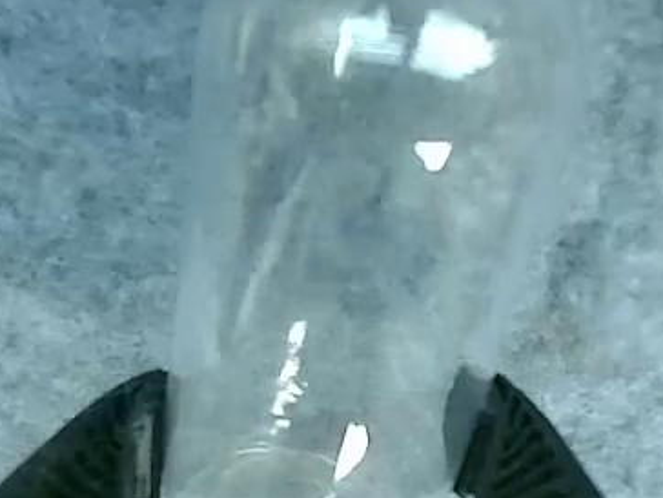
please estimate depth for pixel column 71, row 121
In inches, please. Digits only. 4.7
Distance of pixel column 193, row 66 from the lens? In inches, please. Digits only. 4.6
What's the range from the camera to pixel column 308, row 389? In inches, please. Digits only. 5.2
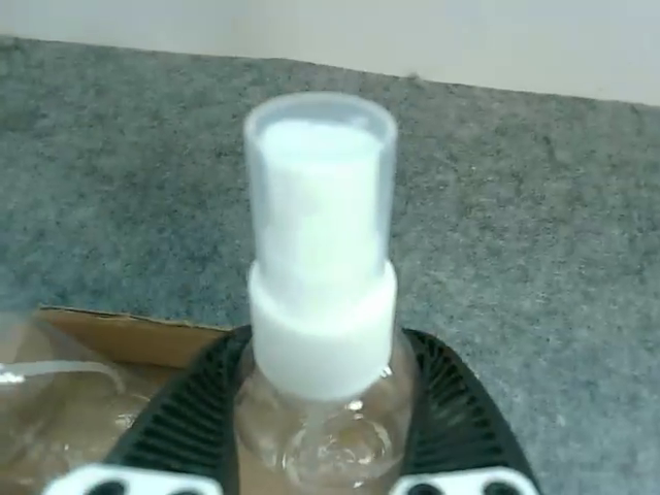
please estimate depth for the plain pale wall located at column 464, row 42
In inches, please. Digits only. 9.5
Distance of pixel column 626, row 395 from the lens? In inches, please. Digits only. 7.2
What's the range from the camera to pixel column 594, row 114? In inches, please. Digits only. 9.9
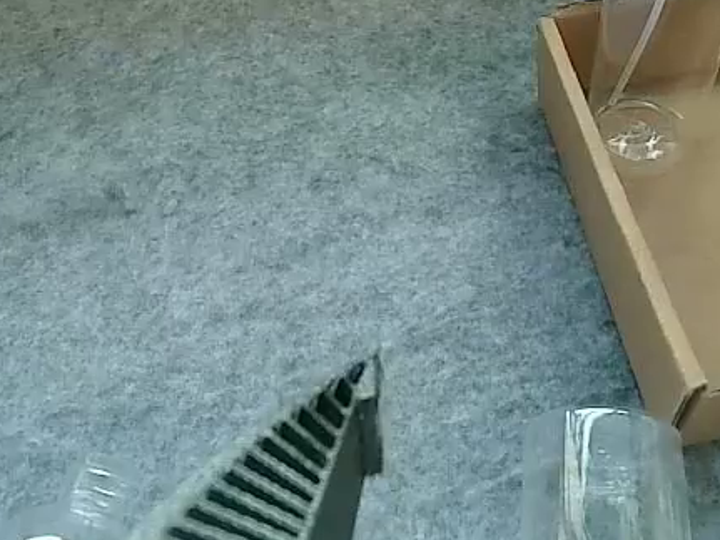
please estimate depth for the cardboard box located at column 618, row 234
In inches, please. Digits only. 8.4
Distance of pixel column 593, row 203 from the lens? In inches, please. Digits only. 9.2
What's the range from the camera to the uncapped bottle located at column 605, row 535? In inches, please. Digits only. 8.1
